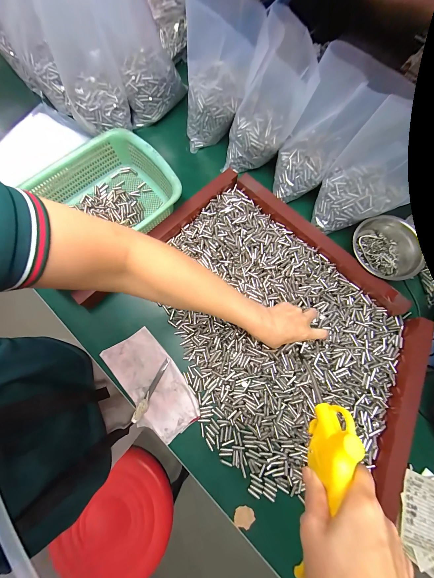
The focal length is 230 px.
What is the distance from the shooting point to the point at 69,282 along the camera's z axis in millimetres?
198

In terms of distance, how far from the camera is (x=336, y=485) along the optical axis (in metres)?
0.18

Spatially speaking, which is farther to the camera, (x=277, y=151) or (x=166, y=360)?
(x=277, y=151)

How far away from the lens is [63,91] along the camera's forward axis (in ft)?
1.62

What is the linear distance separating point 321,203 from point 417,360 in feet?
1.06

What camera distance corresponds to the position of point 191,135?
1.731 ft

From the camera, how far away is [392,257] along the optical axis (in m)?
0.45

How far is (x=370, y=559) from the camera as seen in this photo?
0.450 feet

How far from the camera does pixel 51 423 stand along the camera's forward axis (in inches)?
13.04

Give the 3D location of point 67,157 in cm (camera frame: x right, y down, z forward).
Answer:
(-28.8, -25.3, 44.0)

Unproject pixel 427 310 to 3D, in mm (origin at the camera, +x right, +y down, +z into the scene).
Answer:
(402, 41, 437)

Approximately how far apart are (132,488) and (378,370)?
0.70m

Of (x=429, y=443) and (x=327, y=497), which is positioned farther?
(x=429, y=443)

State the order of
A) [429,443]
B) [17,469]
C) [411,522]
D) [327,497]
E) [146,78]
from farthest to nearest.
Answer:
1. [146,78]
2. [429,443]
3. [411,522]
4. [17,469]
5. [327,497]

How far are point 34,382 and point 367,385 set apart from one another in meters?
0.51

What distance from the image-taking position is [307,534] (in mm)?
160

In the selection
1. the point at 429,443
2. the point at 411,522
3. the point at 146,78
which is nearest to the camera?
the point at 411,522

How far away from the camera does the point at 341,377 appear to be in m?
0.38

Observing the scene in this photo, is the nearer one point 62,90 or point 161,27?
point 62,90

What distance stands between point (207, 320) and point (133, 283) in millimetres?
202

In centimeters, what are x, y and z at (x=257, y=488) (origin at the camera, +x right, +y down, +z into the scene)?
(6.4, 31.4, 36.1)

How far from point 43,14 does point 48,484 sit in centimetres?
85.1

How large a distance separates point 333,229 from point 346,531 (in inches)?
17.29
